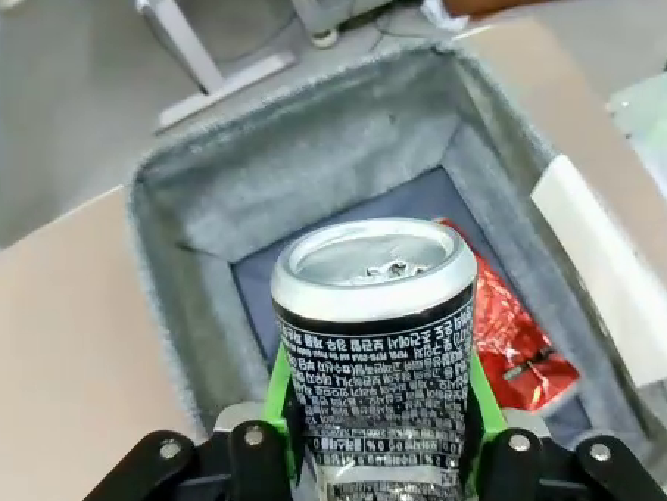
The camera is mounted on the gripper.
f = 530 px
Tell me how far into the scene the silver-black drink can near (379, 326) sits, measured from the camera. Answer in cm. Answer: ~10.8 centimetres.
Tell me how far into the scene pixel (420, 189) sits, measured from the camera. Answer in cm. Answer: ~36.4 centimetres.
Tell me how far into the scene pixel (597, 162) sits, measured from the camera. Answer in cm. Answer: ~34.7 centimetres.
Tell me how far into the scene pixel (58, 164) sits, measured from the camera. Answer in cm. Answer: ~168.3 centimetres.
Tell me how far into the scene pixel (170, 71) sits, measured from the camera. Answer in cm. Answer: ~168.3 centimetres.
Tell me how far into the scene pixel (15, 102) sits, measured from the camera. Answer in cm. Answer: ~191.0 centimetres.
